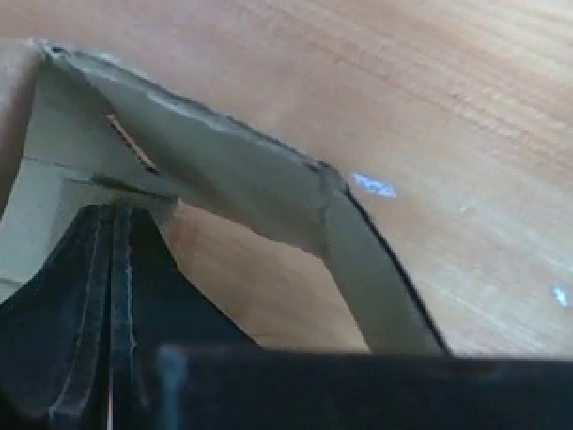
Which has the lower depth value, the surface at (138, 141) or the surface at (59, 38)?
the surface at (138, 141)
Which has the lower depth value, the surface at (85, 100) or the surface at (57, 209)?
the surface at (85, 100)
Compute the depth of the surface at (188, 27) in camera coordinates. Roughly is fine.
163mm
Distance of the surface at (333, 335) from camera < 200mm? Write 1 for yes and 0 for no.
1
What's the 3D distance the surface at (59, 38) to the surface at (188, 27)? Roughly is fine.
28mm
